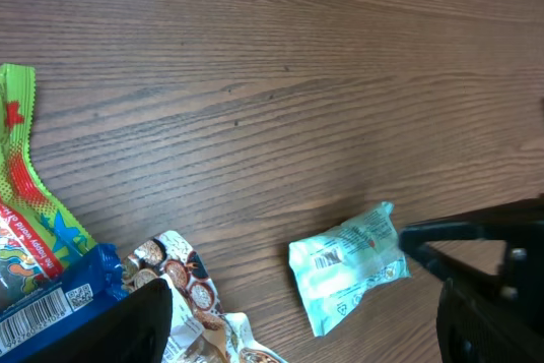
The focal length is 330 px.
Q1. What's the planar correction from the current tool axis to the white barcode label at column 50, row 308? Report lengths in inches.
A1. 5.3 in to the left and 2.6 in down

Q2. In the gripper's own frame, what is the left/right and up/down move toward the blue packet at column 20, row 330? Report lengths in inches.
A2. 5.6 in to the left and 2.8 in down

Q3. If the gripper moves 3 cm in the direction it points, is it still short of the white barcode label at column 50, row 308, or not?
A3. yep

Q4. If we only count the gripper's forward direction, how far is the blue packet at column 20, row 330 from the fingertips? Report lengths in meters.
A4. 0.046 m

